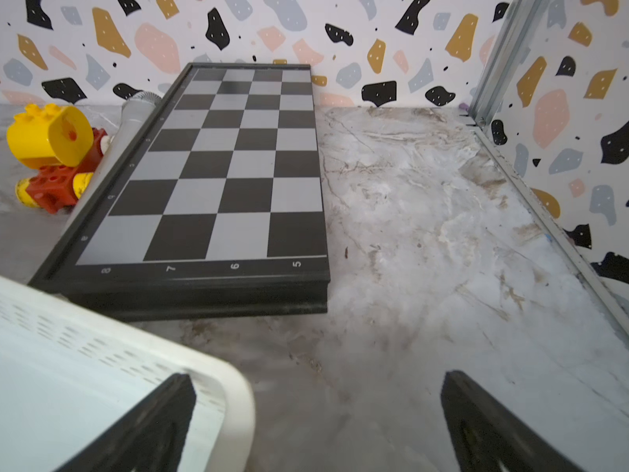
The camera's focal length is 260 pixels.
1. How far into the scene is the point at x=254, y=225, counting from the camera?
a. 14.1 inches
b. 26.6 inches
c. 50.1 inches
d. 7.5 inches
d
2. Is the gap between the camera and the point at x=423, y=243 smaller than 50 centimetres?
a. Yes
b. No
a
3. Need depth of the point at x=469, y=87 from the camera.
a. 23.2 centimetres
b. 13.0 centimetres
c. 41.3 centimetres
c
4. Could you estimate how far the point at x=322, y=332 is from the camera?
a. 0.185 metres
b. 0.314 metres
a
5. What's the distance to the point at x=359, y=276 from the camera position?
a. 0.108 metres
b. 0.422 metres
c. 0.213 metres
c
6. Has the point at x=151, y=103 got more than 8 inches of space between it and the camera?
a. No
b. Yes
b
